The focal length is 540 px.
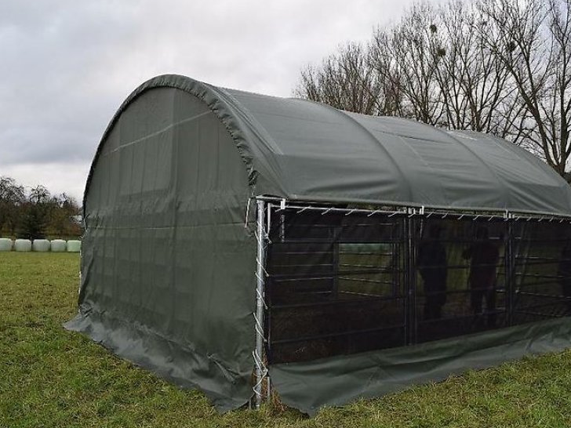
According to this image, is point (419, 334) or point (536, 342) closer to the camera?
point (419, 334)

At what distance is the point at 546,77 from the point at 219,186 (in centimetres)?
1622

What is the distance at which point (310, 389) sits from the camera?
176 inches

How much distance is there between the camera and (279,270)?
4609 millimetres

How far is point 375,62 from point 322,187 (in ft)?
64.5

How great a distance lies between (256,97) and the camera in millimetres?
5786

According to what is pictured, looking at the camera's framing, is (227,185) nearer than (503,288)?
Yes

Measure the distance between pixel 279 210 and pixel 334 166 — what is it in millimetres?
847

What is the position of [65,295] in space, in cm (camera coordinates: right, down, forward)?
(-452, 167, 1116)

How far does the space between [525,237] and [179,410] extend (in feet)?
15.4

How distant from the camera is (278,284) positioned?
4.77 m

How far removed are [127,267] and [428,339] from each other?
388 cm

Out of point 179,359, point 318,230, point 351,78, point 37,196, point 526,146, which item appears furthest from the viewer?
point 37,196

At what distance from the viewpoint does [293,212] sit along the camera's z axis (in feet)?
15.0

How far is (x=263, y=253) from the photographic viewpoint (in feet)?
14.5

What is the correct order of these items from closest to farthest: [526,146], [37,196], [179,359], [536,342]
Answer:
[179,359] → [536,342] → [526,146] → [37,196]

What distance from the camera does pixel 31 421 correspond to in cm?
412

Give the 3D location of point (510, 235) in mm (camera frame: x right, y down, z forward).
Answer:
(2738, 263, 6521)

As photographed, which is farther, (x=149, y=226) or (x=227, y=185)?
(x=149, y=226)

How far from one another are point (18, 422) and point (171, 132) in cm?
330

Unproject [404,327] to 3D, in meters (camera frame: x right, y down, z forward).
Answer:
(1.18, 1.13, 5.36)

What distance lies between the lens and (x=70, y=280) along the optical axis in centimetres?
1378

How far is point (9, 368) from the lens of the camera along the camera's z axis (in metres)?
5.56
